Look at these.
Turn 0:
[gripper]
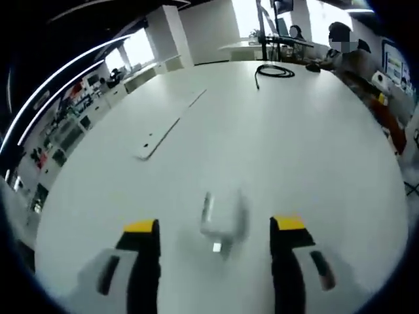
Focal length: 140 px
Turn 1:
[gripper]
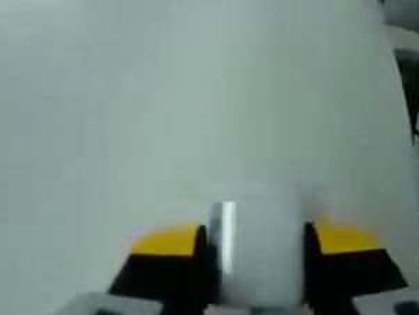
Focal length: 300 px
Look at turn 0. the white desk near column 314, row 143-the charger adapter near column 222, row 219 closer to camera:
the charger adapter
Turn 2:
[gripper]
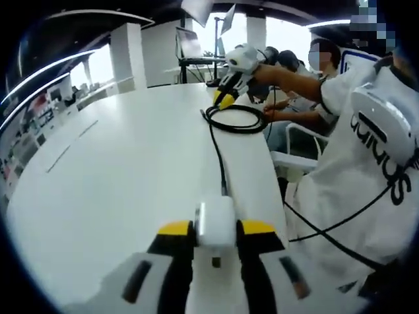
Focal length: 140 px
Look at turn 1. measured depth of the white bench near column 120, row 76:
20.0 centimetres
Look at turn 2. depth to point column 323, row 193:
25.2 centimetres
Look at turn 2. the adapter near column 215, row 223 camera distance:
10.0 centimetres
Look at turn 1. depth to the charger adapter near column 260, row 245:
9.5 centimetres
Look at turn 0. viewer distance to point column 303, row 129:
20.7 centimetres
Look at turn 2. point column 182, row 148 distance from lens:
23.8 centimetres
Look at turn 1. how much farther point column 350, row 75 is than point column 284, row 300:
8.0 centimetres
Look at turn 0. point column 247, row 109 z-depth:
27.7 centimetres
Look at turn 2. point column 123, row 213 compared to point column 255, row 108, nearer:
point column 123, row 213
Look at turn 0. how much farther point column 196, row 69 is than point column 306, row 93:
37.2 centimetres
